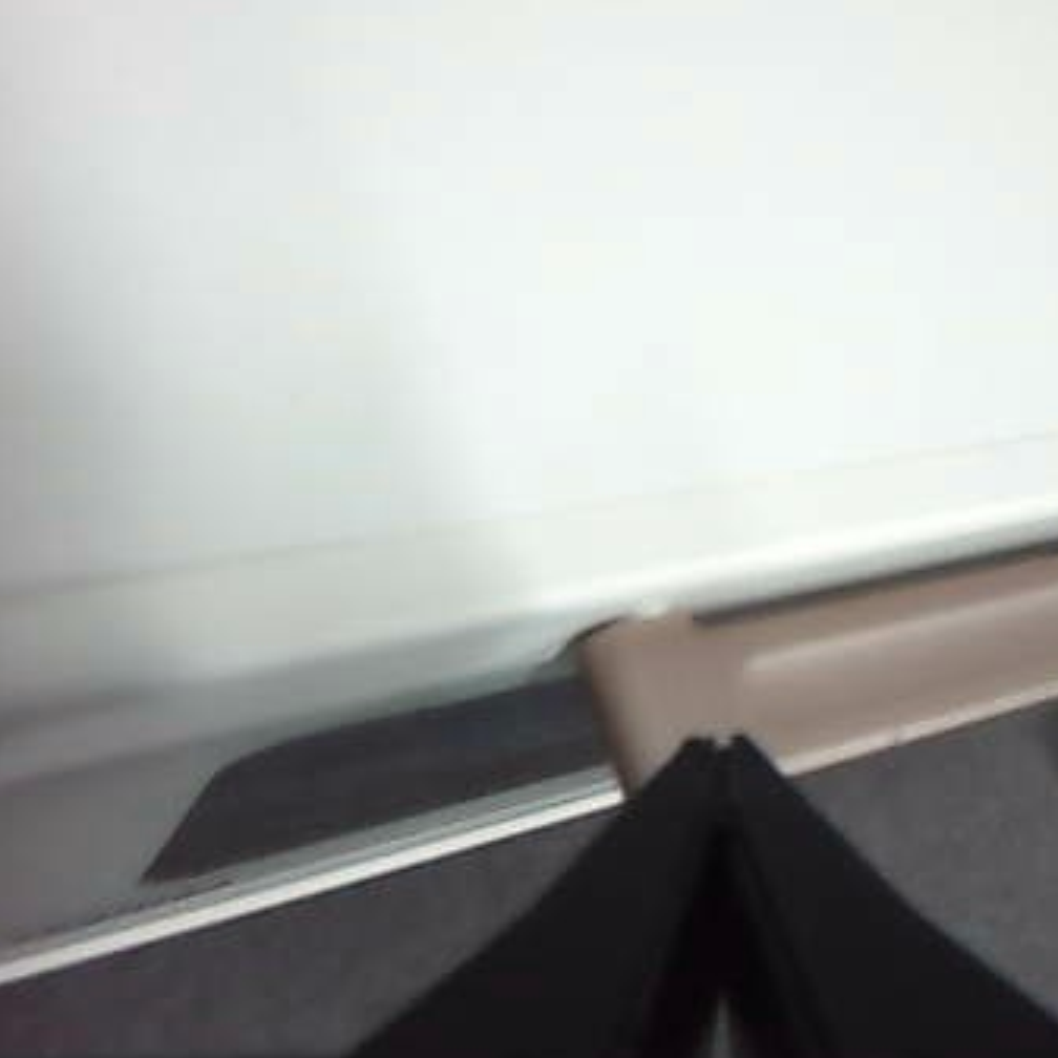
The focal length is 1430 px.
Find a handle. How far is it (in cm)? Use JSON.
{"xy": [930, 647], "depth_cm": 22.3}
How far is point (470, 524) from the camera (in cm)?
17.7
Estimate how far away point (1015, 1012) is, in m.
0.08
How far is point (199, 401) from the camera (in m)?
0.17
